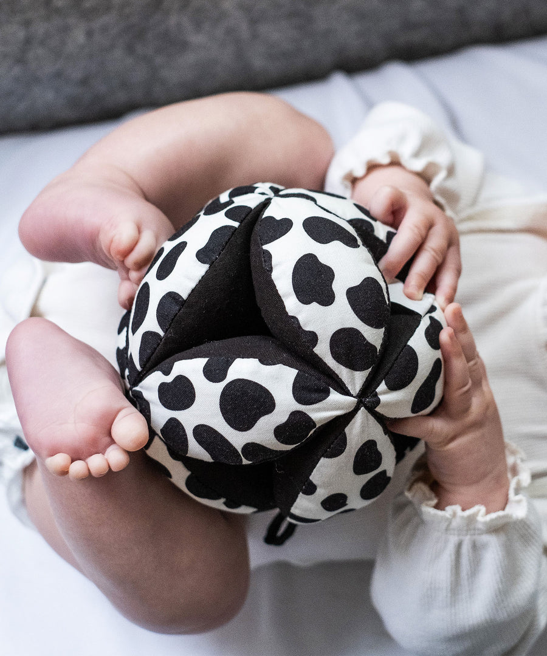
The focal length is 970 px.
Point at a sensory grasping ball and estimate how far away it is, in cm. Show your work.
Location: (280, 353)
Endpoints: (249, 188), (312, 522)
Span in pixels = sqrt((312 - 249)^2 + (522 - 188)^2) = 340 px
Actual span: about 13.5 cm
Depth = focal length * actual span / span in pixels = 970 * 13.5 / 340 = 38.5 cm
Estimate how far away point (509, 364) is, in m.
0.521
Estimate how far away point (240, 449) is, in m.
0.377
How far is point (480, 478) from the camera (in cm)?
45.8
